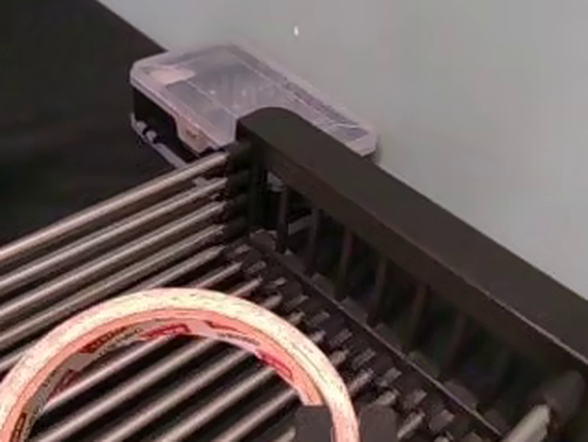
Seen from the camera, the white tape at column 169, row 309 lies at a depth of 7.6 inches.
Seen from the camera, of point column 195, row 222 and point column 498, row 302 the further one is point column 195, row 222.
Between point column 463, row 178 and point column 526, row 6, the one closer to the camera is point column 526, row 6.
